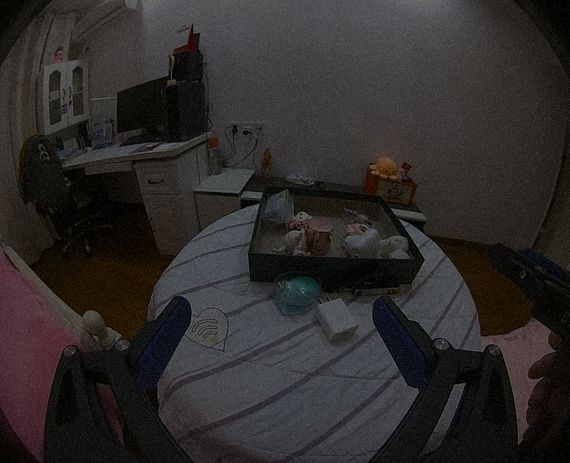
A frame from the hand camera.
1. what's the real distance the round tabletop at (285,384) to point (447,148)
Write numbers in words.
One hundred eighty-three centimetres
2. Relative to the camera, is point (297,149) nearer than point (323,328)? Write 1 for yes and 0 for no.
0
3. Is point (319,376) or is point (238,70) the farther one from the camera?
Point (238,70)
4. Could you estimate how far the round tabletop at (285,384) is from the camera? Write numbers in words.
Twenty centimetres
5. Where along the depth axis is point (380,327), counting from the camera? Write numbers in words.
Ten centimetres
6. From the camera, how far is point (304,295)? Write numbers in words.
Twenty-eight centimetres
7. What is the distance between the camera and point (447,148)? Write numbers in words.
One hundred twenty-two centimetres
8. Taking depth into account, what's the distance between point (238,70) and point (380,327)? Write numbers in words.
One hundred fifty-eight centimetres
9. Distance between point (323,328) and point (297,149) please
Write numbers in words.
One hundred thirty-seven centimetres
